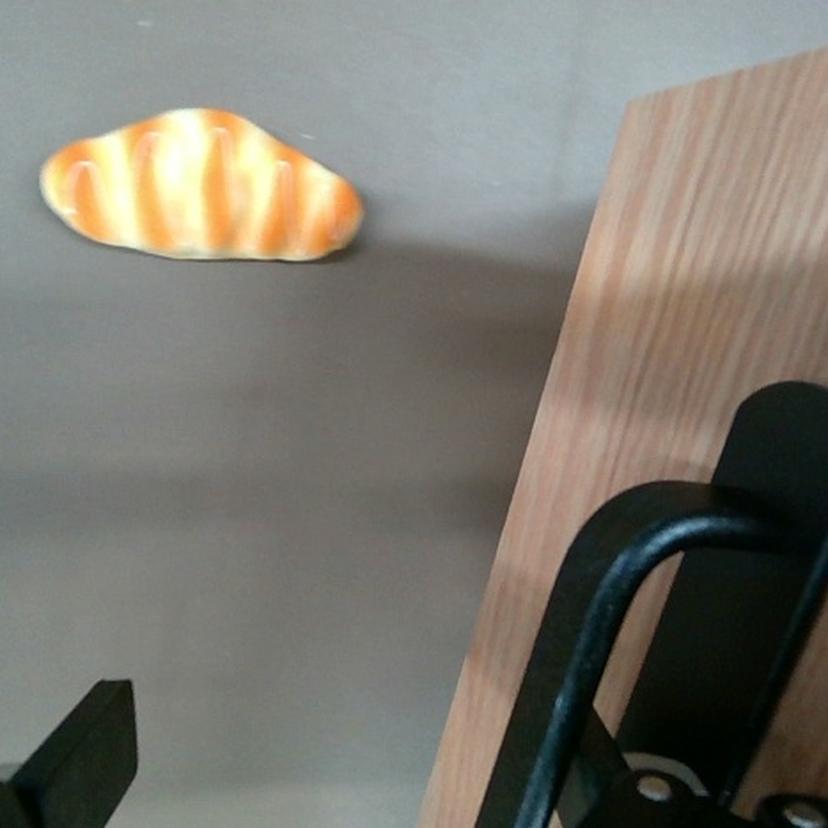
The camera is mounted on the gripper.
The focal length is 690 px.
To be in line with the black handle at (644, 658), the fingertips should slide 7.3 centimetres right.
